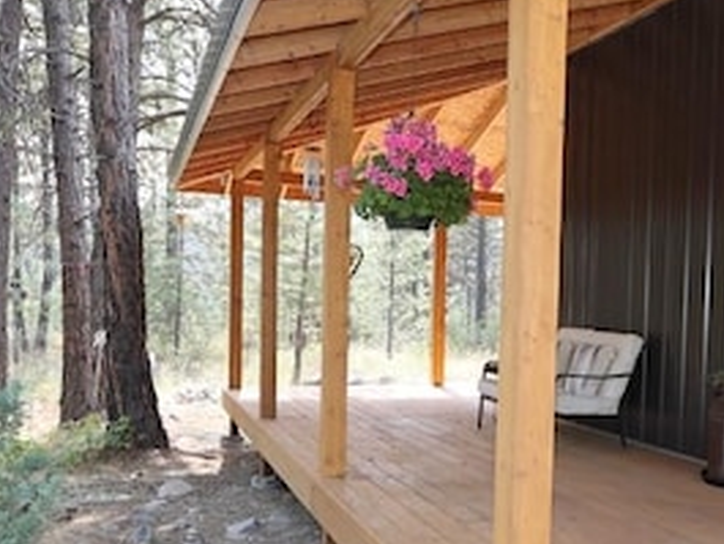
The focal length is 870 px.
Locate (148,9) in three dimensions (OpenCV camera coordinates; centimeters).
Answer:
(-232, -299, 1101)

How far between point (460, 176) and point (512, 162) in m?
2.13

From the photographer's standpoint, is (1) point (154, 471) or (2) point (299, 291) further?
(2) point (299, 291)

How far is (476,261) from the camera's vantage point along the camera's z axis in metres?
25.1

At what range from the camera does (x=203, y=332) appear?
22357 millimetres

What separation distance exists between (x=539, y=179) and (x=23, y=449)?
8.57 ft

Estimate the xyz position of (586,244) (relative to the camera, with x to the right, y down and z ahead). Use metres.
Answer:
(1.64, -0.20, 6.20)

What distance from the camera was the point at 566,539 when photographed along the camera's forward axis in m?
3.14

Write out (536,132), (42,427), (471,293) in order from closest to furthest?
(536,132) < (42,427) < (471,293)

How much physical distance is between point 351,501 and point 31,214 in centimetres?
1400

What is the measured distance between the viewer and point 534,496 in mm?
2209

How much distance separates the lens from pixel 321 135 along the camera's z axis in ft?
24.2

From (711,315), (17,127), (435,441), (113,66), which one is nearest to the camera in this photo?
(711,315)

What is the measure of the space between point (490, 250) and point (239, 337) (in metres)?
18.6

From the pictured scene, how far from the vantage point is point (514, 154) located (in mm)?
2237

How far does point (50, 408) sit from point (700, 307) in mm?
8471

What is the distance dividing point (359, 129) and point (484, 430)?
3291 millimetres

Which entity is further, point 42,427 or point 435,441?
point 42,427

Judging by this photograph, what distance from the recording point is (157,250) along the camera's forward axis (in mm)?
21559

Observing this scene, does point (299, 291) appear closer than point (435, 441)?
No

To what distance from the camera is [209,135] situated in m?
6.49

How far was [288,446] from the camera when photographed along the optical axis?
5499mm

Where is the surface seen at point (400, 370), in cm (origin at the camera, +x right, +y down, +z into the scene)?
(78, 186, 1653)
